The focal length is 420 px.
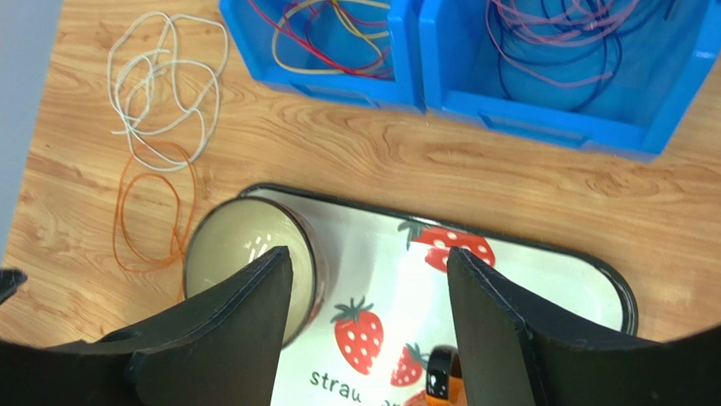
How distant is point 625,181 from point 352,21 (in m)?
0.270

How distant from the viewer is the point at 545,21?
318mm

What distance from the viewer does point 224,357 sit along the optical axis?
0.083m

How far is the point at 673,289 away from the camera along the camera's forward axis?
280 mm

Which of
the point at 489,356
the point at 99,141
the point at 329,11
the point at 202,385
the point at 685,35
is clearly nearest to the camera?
the point at 202,385

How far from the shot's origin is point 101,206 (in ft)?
1.681

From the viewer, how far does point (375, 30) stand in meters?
0.384

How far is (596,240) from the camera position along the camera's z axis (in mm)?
301

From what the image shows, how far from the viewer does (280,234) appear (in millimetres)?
375

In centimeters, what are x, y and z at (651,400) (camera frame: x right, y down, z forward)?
(3.1, 2.1, 4.4)

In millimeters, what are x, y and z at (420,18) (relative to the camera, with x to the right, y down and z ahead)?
(36, -110, 250)

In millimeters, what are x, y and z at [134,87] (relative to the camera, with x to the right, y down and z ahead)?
(-272, -139, 509)

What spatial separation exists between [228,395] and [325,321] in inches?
11.80

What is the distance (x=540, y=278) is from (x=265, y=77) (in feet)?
0.908

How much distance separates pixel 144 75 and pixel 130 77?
2.4 centimetres

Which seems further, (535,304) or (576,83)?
(576,83)

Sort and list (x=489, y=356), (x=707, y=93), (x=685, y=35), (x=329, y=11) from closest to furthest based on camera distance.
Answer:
(x=489, y=356)
(x=685, y=35)
(x=707, y=93)
(x=329, y=11)

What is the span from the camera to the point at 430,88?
0.947 ft

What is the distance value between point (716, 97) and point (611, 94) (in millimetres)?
65

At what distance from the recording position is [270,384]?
11.9 cm

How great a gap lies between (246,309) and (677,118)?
24.6cm

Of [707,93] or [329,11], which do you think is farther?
[329,11]

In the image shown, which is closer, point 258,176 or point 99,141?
point 258,176
